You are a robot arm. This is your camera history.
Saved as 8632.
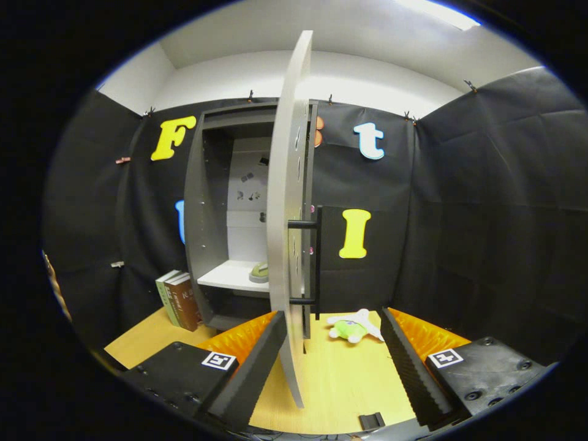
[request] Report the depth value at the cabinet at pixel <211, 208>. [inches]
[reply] 27.9 in.
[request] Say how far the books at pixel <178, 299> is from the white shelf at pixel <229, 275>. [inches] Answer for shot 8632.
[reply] 11.0 in.
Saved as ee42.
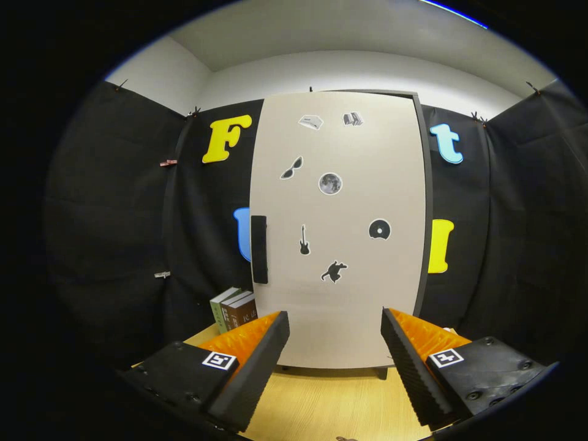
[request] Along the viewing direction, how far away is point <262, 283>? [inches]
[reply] 16.1 in.
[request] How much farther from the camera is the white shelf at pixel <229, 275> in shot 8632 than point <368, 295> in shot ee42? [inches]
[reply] 11.7 in.
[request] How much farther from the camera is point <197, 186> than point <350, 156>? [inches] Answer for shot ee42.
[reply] 24.6 in.
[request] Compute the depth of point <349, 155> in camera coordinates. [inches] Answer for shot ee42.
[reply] 14.6 in.
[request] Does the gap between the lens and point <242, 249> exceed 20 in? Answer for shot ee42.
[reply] Yes.
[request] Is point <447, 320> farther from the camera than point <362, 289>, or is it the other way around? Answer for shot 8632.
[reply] Point <362, 289>.
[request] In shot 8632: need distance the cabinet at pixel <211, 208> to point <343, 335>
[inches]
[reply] 29.4 in.
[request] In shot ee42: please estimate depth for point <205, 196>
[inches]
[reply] 38.7 in.
